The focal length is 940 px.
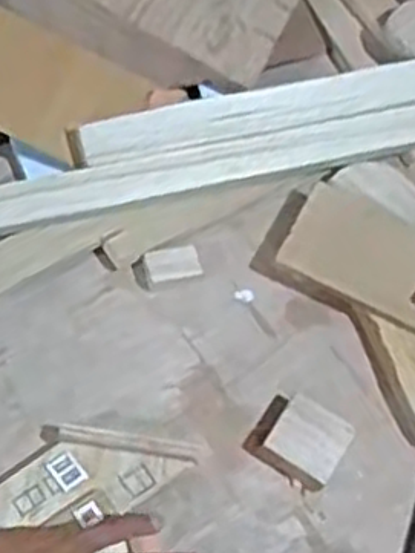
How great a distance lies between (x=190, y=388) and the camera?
2.280 feet

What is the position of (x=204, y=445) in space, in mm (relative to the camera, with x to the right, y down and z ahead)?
(-3, 120, 670)

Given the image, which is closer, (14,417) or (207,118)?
(14,417)

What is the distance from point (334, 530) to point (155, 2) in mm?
442

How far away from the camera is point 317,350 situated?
0.722 meters

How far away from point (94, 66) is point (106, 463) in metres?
0.320

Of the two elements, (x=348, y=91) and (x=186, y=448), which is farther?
(x=348, y=91)

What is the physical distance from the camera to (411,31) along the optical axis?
2.718 ft

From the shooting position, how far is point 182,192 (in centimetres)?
74.3

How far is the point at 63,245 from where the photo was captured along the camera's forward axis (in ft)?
2.337

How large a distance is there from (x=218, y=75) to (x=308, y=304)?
0.204 meters

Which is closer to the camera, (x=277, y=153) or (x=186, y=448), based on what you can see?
(x=186, y=448)

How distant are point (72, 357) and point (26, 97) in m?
0.211

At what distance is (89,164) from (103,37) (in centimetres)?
11.3

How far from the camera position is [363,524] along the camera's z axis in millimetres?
668

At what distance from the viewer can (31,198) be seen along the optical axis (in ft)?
2.310

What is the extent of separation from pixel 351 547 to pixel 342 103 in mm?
346

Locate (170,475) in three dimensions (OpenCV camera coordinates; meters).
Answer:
(-0.025, 0.137, 0.642)

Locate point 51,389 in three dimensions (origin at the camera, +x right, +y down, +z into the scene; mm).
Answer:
(-114, 83, 679)

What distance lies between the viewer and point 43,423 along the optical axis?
66.6cm

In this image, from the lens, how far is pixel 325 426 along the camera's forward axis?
671mm
